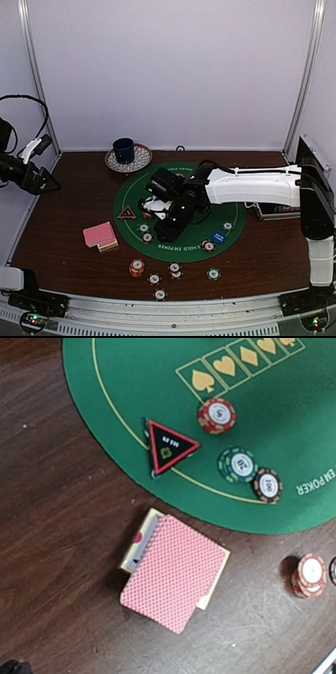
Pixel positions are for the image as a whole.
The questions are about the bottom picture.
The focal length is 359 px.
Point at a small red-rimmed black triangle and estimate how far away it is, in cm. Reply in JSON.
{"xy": [172, 445], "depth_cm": 37.7}
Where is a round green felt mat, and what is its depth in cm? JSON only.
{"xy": [133, 354], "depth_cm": 40.5}
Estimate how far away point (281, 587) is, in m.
0.384
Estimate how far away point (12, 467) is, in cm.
33.7
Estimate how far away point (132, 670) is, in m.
0.320
